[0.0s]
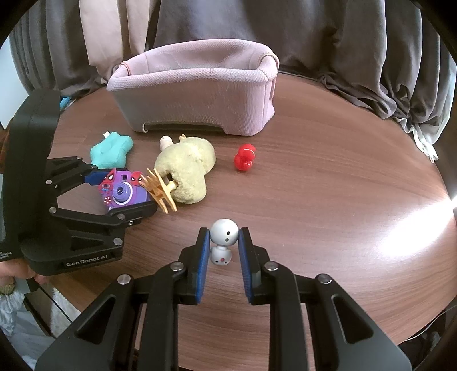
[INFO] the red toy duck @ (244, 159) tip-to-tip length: 3 centimetres.
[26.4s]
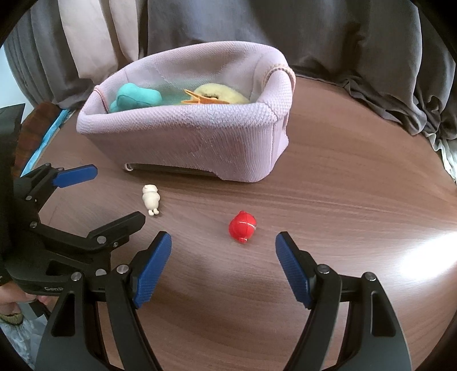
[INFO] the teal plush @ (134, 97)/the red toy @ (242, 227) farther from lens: The teal plush.
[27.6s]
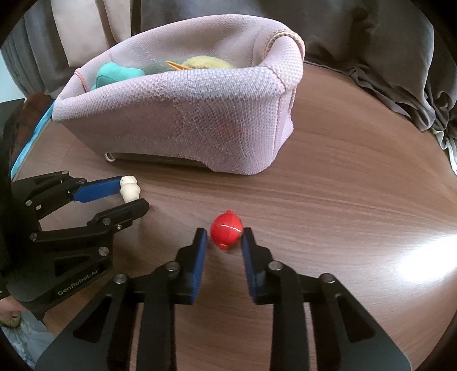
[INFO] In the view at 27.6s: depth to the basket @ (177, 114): 9 centimetres.
